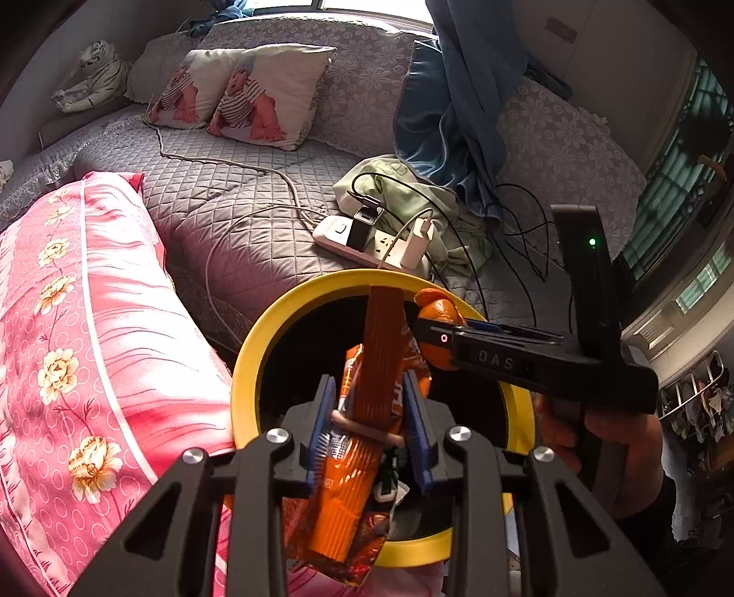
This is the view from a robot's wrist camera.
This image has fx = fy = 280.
* **estimated 3D distance, point (505, 215) to point (400, 314):** 60.6 centimetres
* **the yellow-rimmed black bin at (248, 368) camera range:** 19.3 centimetres
